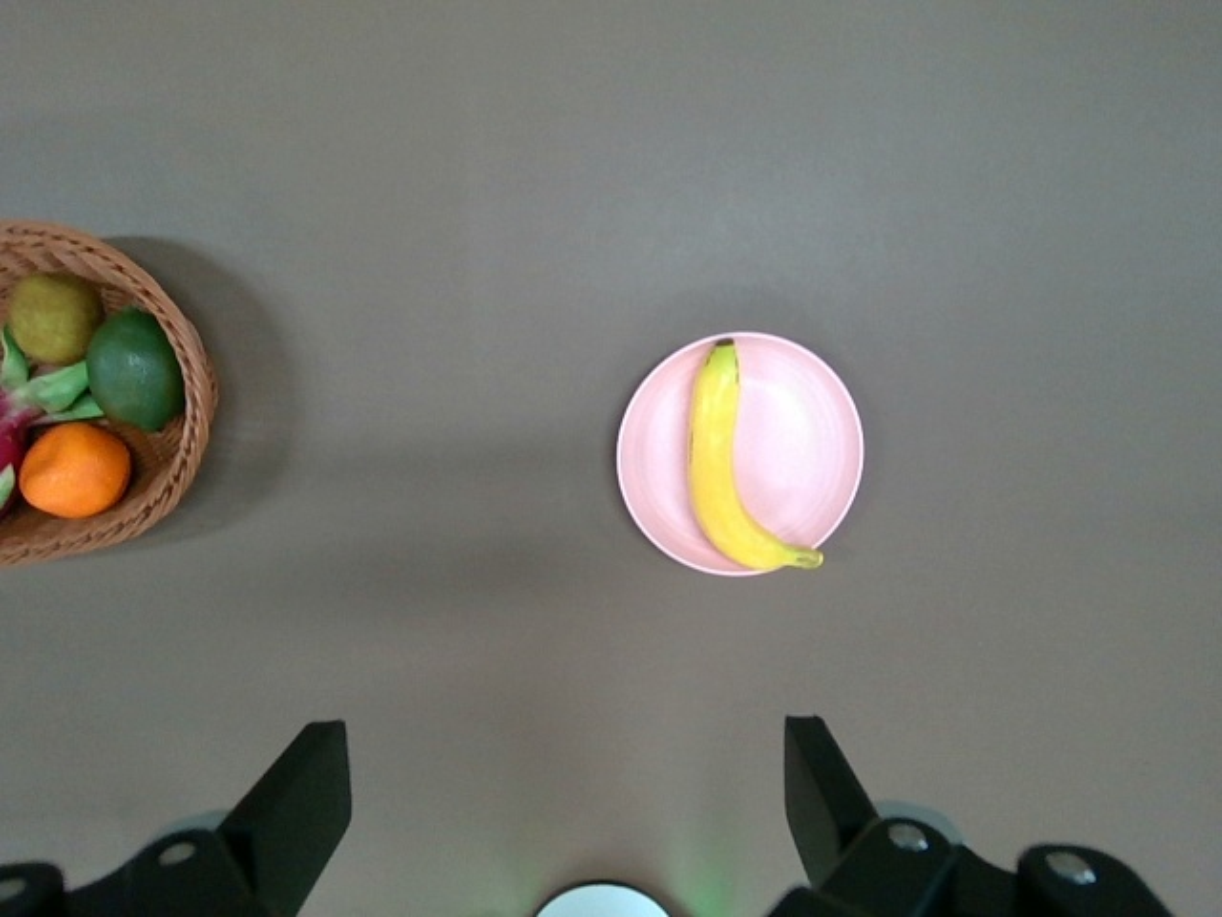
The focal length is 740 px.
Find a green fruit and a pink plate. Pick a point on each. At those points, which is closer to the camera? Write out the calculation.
Green fruit: at (134, 367), depth ≈ 53.1 cm
Pink plate: at (799, 453), depth ≈ 61.0 cm
Comparison: 53.1 < 61.0
Closer: green fruit
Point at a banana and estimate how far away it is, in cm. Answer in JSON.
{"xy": [722, 516], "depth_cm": 58.9}
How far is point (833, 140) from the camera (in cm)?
56.8
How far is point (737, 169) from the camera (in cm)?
57.2
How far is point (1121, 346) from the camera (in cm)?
59.6
